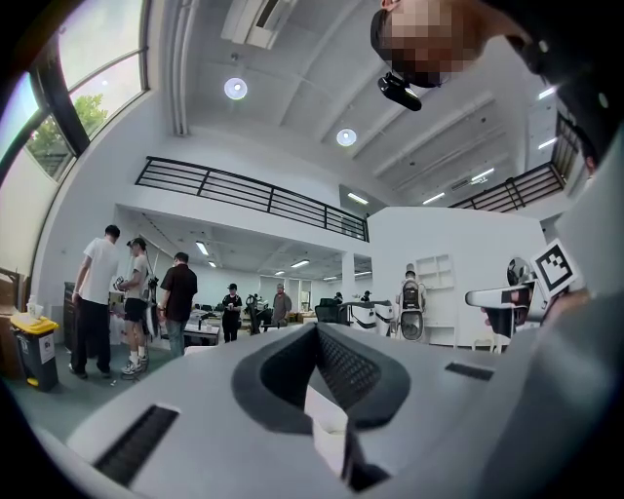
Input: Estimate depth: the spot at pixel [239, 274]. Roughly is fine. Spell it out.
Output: Six hundred sixty-five centimetres
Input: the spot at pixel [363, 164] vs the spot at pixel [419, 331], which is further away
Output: The spot at pixel [363, 164]
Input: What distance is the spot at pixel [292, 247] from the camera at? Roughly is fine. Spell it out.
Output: Four hundred sixteen centimetres
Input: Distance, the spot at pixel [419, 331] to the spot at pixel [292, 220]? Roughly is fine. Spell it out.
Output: Three hundred eighteen centimetres
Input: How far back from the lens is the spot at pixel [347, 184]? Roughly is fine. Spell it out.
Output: Four hundred eighty-one centimetres
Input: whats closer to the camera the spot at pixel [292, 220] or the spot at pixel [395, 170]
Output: The spot at pixel [292, 220]
